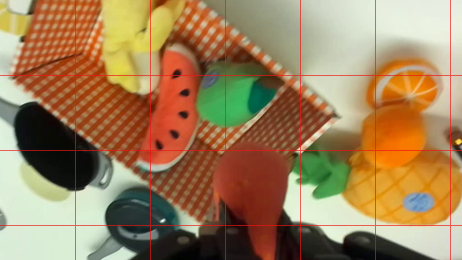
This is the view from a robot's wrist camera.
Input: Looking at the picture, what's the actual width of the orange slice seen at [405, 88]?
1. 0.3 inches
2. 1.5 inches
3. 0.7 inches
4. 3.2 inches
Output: 2
